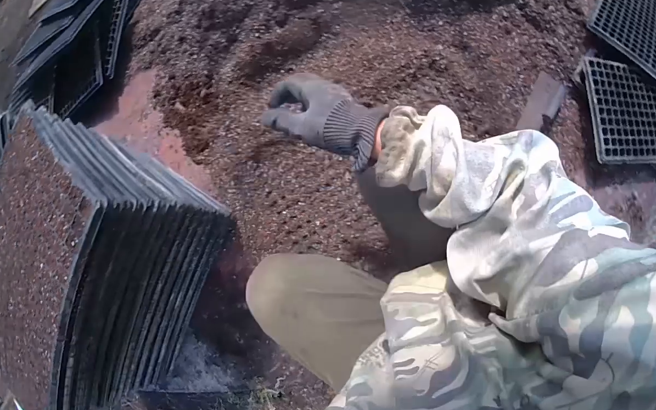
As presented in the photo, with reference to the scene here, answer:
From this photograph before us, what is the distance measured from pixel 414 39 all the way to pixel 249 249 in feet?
2.10

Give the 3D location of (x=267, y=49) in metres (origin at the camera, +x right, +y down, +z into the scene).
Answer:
(-0.161, -0.372, 0.764)

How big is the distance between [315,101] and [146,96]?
32.58 inches

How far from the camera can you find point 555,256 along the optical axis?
0.583 feet

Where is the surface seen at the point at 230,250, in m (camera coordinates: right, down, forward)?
(-0.243, 0.115, 0.806)

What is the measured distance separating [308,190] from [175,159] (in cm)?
39.3

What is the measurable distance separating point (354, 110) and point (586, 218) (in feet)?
0.78

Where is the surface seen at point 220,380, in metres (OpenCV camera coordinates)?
(-0.311, 0.478, 0.801)

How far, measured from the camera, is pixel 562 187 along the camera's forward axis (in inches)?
9.59

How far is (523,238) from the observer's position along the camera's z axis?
0.766 feet

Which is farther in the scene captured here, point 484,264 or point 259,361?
point 259,361

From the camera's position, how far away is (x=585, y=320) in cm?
13.4

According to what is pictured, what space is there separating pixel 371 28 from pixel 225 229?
59.2cm

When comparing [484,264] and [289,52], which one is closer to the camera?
[484,264]

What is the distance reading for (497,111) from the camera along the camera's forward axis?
2.243 feet

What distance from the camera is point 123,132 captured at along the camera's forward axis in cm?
89.4

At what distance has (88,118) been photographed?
0.90 metres

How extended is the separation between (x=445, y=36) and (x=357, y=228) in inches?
20.47

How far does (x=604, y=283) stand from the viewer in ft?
0.45

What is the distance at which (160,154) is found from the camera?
85.7 cm
